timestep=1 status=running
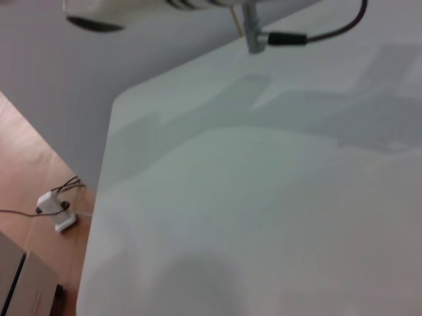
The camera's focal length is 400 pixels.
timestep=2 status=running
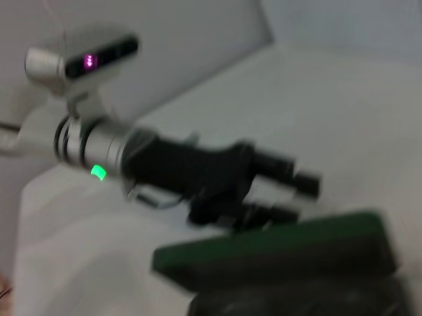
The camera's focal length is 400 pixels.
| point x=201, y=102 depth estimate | 71.0 cm |
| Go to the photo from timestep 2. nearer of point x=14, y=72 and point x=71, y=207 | Point x=71, y=207 |
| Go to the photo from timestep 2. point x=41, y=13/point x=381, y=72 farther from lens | Point x=41, y=13 |
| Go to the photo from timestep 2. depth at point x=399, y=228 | 31.2 cm |
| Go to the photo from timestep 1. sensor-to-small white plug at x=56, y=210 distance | 168.9 cm |
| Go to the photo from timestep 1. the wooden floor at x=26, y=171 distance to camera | 226.6 cm |
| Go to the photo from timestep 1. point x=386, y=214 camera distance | 28.4 cm |
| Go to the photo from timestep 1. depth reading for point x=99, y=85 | 64.2 cm |
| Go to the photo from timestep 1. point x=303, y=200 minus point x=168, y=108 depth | -20.6 cm |
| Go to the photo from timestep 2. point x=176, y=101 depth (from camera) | 77.0 cm |
